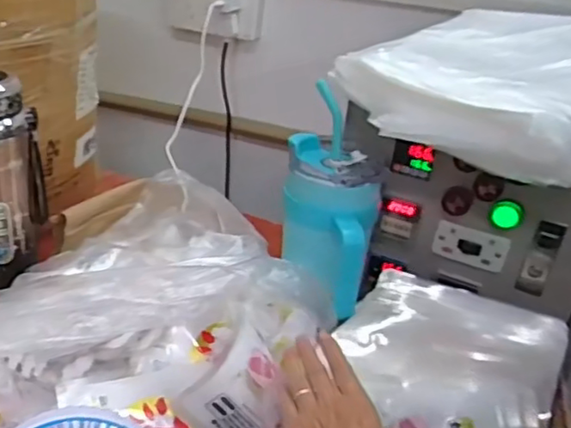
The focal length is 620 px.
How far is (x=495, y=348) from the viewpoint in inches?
25.91

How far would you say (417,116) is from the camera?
63.9 cm

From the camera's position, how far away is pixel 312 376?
542 millimetres

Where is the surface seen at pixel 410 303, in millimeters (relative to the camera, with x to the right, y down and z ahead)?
(129, 97, 697)

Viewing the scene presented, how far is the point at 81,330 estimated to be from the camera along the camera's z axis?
23.93 inches

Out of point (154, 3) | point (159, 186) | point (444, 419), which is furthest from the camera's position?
point (154, 3)

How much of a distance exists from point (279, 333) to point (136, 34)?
78.1 centimetres

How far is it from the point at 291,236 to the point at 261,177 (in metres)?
0.501

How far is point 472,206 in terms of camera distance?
0.706m

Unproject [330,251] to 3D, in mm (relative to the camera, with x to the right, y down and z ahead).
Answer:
(43, 39, 658)

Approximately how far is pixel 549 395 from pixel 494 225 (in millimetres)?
177

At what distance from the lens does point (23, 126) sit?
0.670 m

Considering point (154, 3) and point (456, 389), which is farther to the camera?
point (154, 3)

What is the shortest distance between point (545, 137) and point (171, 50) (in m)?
0.803

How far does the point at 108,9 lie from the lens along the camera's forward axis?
1222 millimetres

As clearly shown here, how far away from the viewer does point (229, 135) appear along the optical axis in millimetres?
1188

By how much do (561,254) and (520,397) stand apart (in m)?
0.169

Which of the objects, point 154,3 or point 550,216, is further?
point 154,3

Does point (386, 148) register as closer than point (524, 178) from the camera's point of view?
No

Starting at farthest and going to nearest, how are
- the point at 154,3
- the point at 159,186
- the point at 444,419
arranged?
the point at 154,3 > the point at 159,186 > the point at 444,419

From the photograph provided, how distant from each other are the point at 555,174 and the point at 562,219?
0.130m

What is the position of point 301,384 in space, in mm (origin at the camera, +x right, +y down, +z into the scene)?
(11, 146, 538)

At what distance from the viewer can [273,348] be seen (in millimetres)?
684
